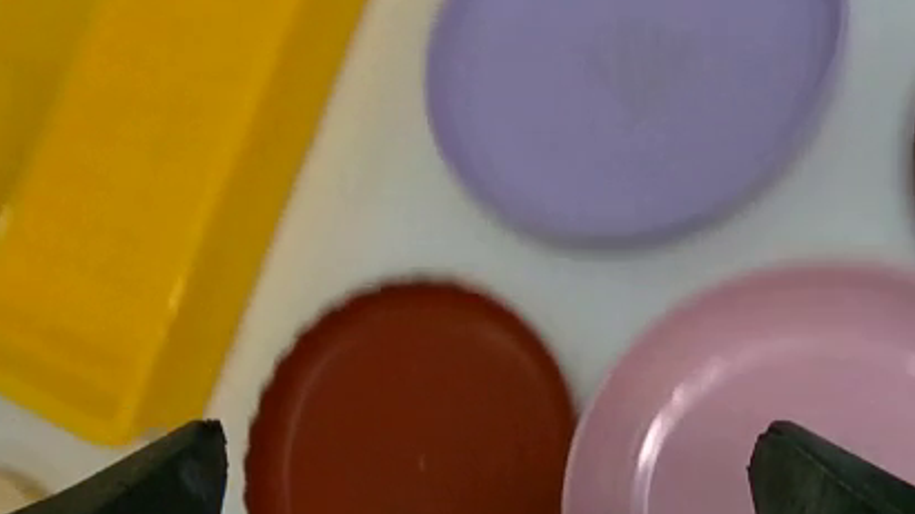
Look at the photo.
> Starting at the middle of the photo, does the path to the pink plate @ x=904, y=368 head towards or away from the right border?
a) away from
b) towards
b) towards
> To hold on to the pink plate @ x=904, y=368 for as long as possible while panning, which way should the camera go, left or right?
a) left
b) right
b) right
